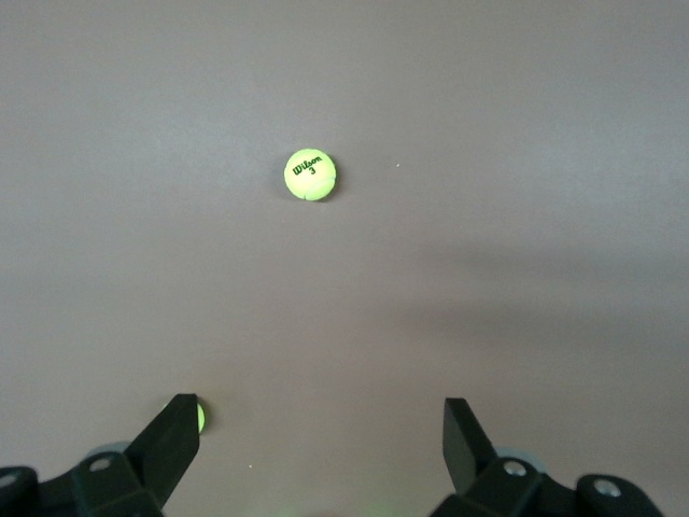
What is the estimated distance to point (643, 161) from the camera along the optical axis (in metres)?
0.581

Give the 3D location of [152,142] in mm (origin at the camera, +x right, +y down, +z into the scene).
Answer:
(-281, -173, 595)

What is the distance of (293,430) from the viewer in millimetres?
661

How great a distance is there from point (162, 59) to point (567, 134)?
1.887 feet

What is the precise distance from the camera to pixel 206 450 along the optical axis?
67.3 cm

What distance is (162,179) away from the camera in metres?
0.603

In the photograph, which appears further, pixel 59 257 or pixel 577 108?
pixel 59 257

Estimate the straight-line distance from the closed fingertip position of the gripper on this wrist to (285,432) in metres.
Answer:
0.547

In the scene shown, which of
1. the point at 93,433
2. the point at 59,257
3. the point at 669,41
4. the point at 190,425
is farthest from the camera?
the point at 93,433

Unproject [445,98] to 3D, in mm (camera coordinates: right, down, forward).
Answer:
(134, -227, 574)

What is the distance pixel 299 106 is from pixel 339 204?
0.147 meters

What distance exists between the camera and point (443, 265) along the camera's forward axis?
0.612 meters

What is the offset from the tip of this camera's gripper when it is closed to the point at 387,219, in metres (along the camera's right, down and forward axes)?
(0.067, -0.126, 0.439)

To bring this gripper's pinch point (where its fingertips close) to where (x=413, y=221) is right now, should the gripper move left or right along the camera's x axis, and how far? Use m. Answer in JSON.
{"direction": "right", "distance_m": 0.106}

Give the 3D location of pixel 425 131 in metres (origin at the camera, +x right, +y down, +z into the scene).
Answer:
(0.109, -0.183, 0.582)

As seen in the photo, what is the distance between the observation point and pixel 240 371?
64.8cm

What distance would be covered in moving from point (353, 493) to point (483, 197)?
1.678ft

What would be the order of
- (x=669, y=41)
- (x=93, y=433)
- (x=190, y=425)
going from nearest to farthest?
(x=190, y=425), (x=669, y=41), (x=93, y=433)

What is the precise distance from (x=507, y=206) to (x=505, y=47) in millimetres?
214

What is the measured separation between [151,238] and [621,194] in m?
0.686

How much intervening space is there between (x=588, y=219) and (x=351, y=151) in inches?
13.91

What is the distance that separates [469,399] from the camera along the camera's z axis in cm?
64.3

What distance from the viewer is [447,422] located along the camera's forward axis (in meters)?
0.162

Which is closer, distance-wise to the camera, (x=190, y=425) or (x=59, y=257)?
(x=190, y=425)

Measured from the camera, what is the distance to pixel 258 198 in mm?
604

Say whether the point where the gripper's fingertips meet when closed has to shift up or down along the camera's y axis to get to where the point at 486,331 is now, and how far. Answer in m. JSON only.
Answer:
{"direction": "down", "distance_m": 0.040}

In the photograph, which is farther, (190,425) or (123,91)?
(123,91)
